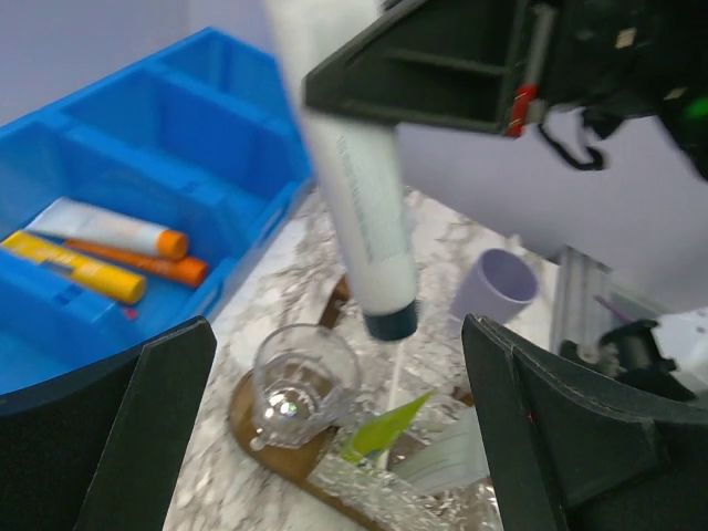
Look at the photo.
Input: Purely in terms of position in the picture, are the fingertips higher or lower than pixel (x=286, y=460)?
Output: higher
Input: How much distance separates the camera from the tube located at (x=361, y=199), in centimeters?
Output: 17.8 cm
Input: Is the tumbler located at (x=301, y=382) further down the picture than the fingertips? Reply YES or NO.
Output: YES
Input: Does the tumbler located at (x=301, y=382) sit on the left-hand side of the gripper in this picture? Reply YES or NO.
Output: YES
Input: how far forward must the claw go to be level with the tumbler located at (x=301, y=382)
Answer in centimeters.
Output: 9.6 cm
